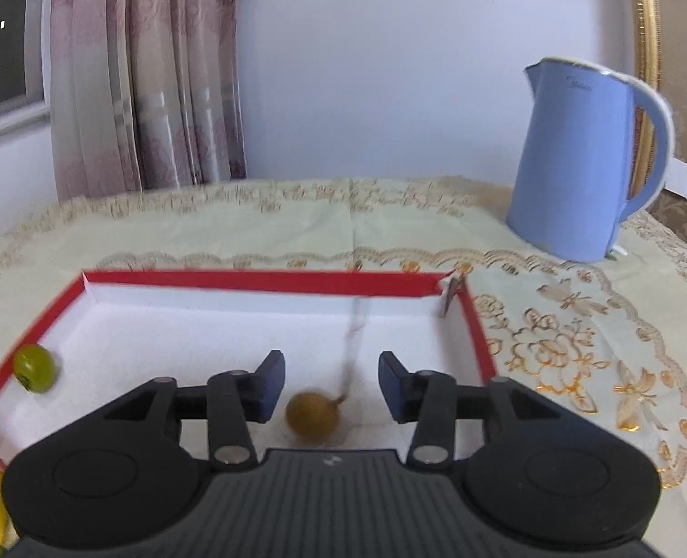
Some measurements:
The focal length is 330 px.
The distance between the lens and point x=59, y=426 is 0.144 m.
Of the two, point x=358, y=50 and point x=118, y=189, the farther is point x=358, y=50.
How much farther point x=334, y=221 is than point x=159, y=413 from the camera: 0.323 m.
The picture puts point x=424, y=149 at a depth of 0.951 m.
